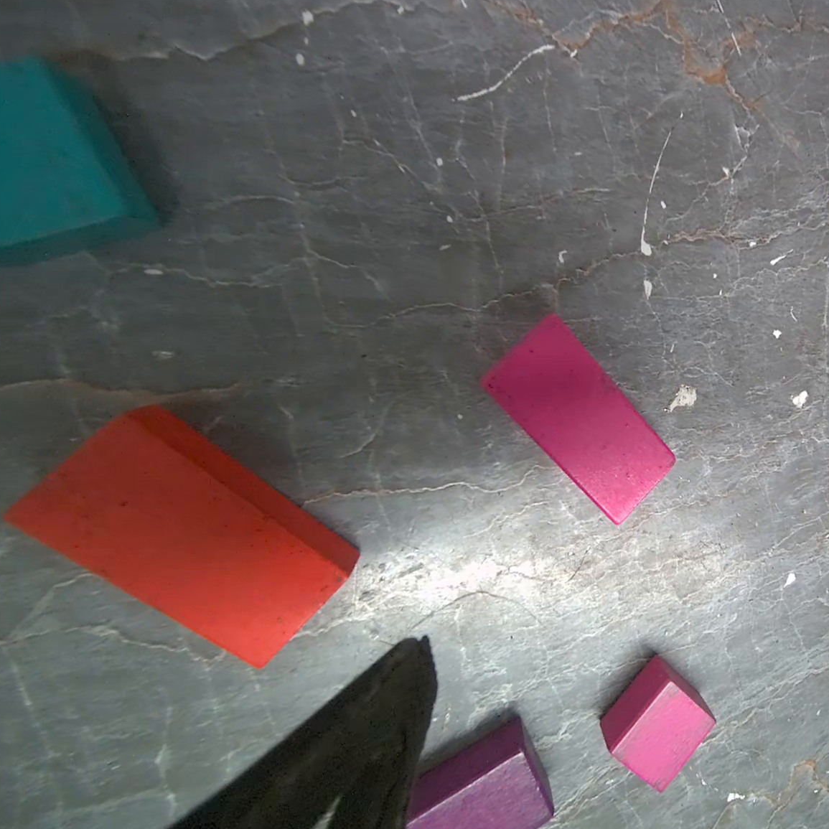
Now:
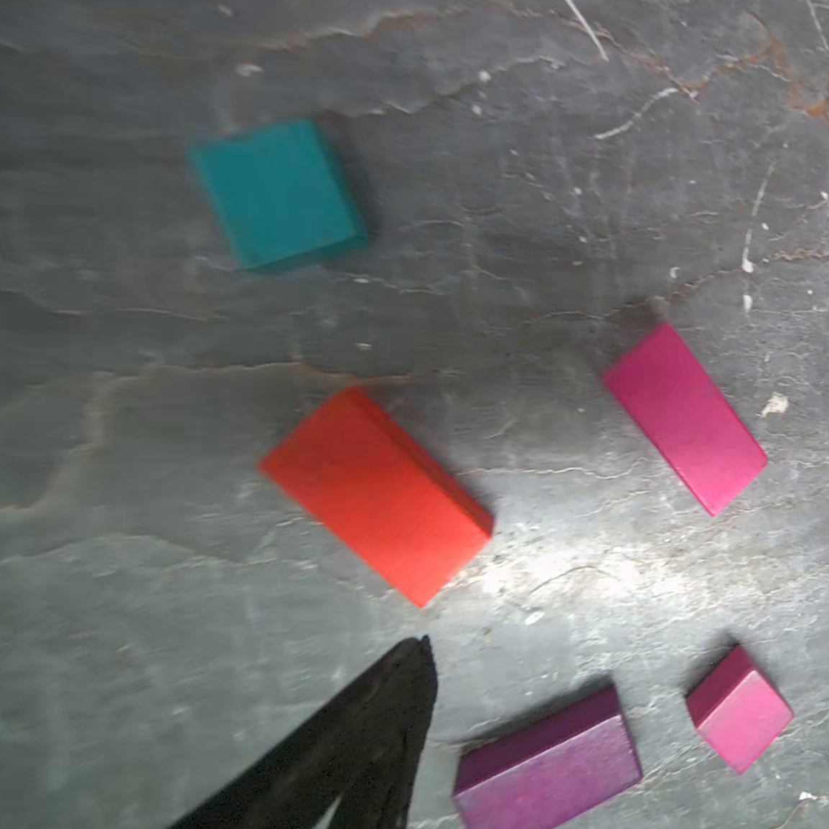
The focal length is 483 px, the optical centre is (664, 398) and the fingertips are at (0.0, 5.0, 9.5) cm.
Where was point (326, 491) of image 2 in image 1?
[115, 539]
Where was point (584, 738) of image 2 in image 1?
[483, 784]
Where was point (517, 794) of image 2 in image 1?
out of view
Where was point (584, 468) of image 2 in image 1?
[468, 482]
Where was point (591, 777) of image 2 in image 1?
[494, 824]
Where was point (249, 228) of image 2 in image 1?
out of view
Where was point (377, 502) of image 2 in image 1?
[191, 547]
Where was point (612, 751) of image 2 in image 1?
[516, 792]
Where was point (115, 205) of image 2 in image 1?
out of view
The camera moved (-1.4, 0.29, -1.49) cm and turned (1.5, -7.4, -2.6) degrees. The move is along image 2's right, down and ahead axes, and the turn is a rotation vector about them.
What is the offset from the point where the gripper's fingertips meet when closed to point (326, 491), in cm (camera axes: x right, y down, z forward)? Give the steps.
In image 1: (115, 539)
Lens distortion: small
Corrected for the turn = (115, 539) rotated by (-1.5, 7.4, 2.6) degrees = (232, 514)
Disparity in x = 232 - 326 = -94 px
Pixels from centre = 232 - 664 = -432 px
Depth = (focal length * move right - pixels from centre * move ahead) / disparity = (483 * (-1.4) - (-432) * (-1.49)) / (-94) = (-676.2 - 643.68) / (-94) = -1319.88 / (-94) = 14.0 cm
Right of the camera ≈ -9.8 cm
Down from the camera ≈ 2.5 cm
Offset = (right, down, depth) - fingertips = (-9.8, 2.5, 14.0) - (0.0, 5.0, 9.5) = (-9.8, -2.5, 4.5) cm
Between the fingers? no
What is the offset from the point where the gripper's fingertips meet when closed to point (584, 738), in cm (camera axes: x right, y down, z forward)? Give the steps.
In image 1: (483, 784)
Lens distortion: small
Corrected for the turn = (483, 784) rotated by (-1.5, 7.4, 2.6) degrees = (531, 781)
Disparity in x = 531 - 584 = -53 px
Pixels from centre = 531 - 664 = -133 px
Depth = (focal length * move right - pixels from centre * move ahead) / disparity = (483 * (-1.4) - (-133) * (-1.49)) / (-53) = (-676.2 - 198.17) / (-53) = -874.37 / (-53) = 16.5 cm
Right of the camera ≈ -2.7 cm
Down from the camera ≈ 10.9 cm
Offset = (right, down, depth) - fingertips = (-2.7, 10.9, 16.5) - (0.0, 5.0, 9.5) = (-2.7, 5.9, 7.0) cm
Between the fingers? no
